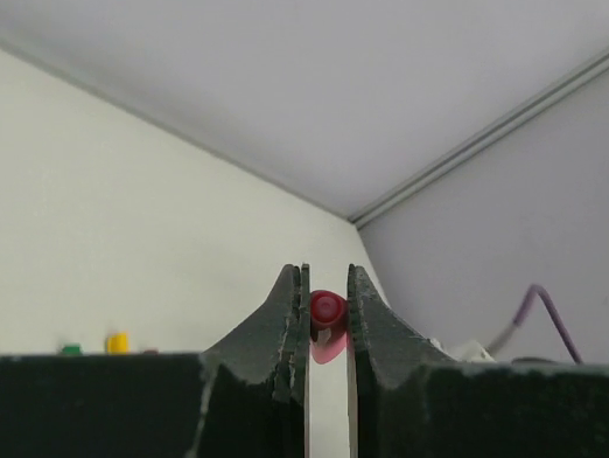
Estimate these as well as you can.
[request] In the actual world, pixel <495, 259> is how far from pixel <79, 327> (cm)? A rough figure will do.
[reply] The actual distance between pixel <495, 259> and pixel <79, 327> is close to 69 centimetres.
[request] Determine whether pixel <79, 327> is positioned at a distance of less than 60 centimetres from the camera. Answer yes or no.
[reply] Yes
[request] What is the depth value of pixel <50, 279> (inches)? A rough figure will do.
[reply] In camera coordinates, pixel <50, 279> has a depth of 14 inches.
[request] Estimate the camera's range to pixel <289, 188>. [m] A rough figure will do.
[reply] The estimated depth of pixel <289, 188> from the camera is 0.81 metres.
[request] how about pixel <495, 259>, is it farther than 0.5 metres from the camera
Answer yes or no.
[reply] Yes
